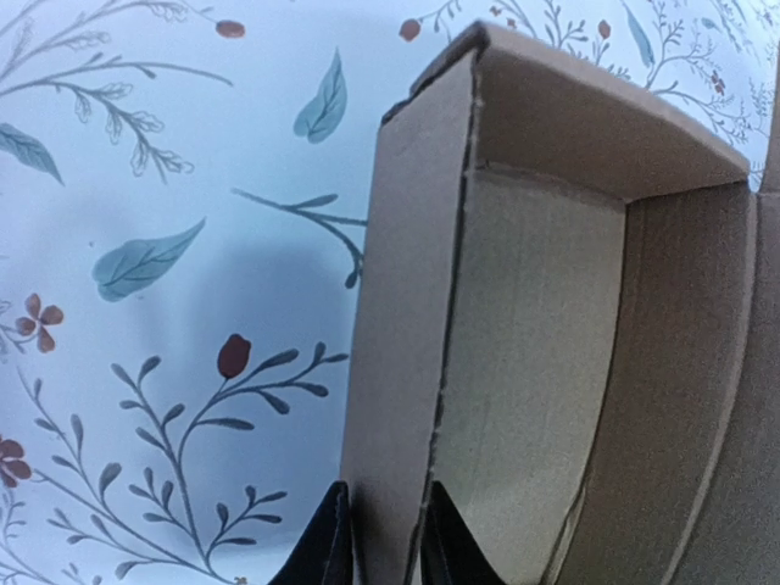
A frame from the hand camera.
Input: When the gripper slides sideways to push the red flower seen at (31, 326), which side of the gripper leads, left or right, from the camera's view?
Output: left
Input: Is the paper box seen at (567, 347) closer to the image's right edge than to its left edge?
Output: yes
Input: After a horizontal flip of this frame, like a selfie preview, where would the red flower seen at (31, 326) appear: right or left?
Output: right
